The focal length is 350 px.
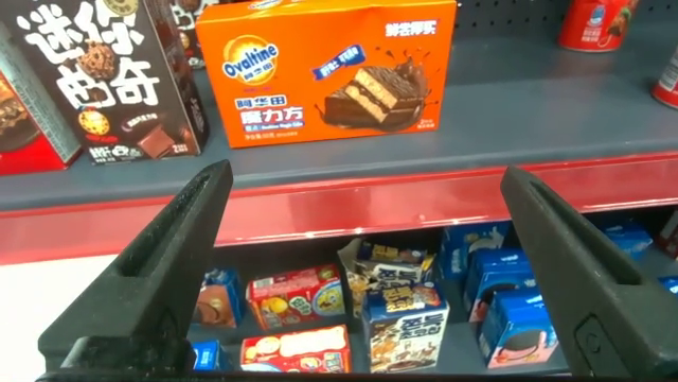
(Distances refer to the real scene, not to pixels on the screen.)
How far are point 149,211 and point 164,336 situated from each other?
19.5 cm

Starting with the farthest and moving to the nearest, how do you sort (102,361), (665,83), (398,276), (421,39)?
(398,276) → (665,83) → (421,39) → (102,361)

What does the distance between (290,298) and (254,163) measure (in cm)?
37.3

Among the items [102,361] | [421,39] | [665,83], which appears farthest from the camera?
[665,83]

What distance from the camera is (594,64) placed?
0.38 meters

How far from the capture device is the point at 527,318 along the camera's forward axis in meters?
0.48

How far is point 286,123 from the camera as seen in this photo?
27.6 cm

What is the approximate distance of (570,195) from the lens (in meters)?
0.26

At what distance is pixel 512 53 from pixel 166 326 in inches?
18.54

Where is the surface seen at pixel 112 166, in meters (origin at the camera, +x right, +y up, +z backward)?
(-0.187, 0.025, -0.284)

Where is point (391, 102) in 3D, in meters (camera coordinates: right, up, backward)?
(0.041, 0.073, -0.268)

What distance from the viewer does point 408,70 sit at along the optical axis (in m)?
0.25

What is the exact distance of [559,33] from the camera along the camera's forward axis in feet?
1.41

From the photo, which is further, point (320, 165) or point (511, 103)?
point (511, 103)

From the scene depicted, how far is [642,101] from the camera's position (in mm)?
313

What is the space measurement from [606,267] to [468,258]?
586 millimetres

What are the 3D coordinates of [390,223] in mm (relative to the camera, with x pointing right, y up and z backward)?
(39, -20, -261)

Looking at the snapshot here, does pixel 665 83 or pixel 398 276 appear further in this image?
pixel 398 276

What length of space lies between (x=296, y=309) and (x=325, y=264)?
0.09m

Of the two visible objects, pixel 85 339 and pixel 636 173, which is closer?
pixel 85 339

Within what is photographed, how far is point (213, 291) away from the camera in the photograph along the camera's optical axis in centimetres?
58.3

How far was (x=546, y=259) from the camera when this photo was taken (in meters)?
0.10

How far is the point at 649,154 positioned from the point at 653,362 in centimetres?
26.9
